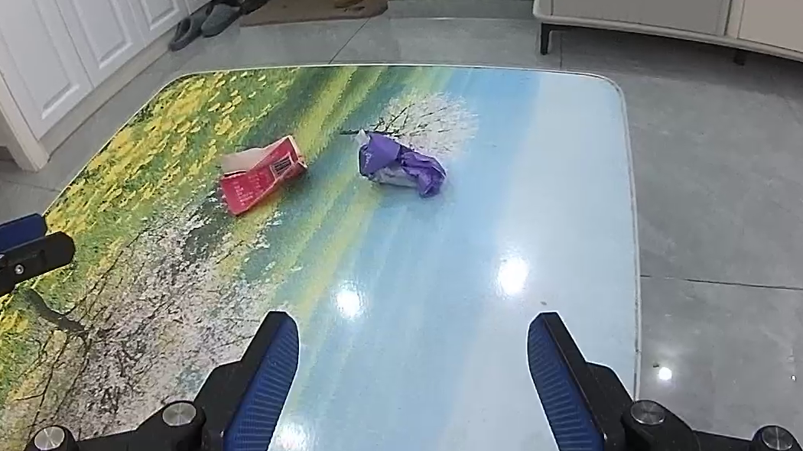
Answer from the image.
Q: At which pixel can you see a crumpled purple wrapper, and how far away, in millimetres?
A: (403, 164), 351mm
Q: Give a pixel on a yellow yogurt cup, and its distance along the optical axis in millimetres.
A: not in the image
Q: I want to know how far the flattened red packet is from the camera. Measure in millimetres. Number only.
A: 370
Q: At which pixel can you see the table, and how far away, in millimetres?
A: (499, 205), 338mm
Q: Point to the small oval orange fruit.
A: no small oval orange fruit in view
